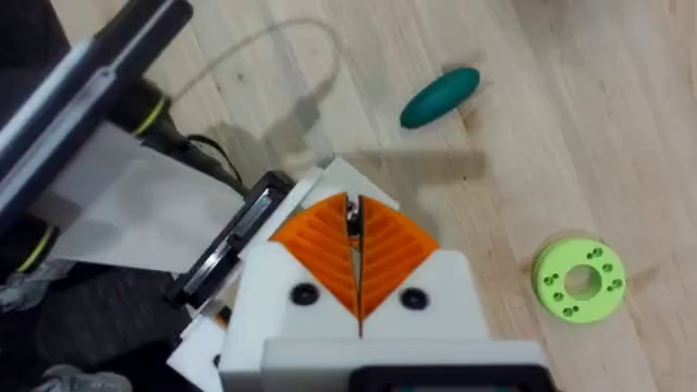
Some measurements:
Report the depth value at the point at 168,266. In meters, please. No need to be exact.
0.22 m

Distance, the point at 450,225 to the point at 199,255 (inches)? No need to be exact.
11 in

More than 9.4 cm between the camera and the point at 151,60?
yes

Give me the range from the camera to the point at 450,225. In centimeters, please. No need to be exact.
43 cm

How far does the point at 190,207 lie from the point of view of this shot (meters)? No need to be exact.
0.21 m

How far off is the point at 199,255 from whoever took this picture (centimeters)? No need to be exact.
23 cm

